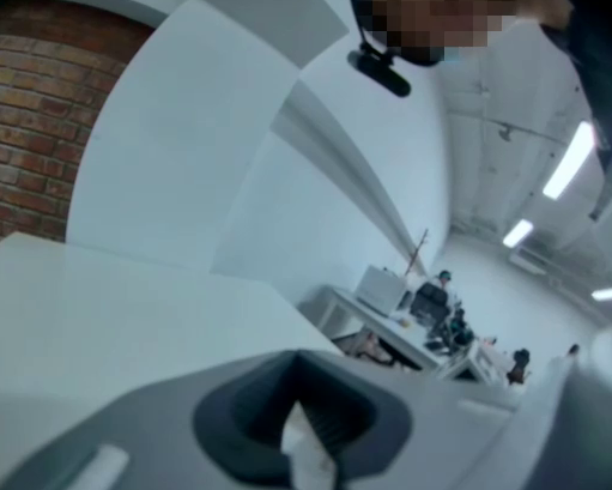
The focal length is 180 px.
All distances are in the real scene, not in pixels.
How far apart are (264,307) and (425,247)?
286.0 cm

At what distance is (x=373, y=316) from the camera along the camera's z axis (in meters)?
0.900

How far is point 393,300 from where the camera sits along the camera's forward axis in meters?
0.967

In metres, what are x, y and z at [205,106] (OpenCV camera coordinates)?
(-0.232, -0.340, 0.345)

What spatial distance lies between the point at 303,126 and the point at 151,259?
0.749 m

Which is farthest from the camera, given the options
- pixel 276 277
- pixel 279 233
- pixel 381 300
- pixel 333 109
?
pixel 381 300

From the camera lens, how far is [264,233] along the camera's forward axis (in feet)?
2.537

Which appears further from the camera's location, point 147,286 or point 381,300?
point 381,300

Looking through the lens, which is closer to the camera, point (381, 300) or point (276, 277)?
point (276, 277)

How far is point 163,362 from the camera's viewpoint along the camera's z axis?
0.167m

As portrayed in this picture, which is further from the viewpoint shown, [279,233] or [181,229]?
[279,233]

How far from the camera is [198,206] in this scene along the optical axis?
0.423m

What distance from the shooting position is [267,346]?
0.311 metres

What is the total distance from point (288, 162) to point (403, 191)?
93.7 cm

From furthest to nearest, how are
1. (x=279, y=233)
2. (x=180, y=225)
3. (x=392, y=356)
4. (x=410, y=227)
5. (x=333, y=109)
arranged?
(x=410, y=227) > (x=392, y=356) > (x=279, y=233) > (x=333, y=109) > (x=180, y=225)

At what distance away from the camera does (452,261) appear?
401.7cm

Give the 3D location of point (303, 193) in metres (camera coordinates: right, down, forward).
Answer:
(-0.010, -0.243, 0.843)

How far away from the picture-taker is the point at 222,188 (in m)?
0.451

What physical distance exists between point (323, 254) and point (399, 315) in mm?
632

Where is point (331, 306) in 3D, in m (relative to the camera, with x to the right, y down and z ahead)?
(0.159, 0.377, 1.076)

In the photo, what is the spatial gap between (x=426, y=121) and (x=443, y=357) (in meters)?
1.689

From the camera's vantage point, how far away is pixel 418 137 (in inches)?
46.18

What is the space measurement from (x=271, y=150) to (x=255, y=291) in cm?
53.4
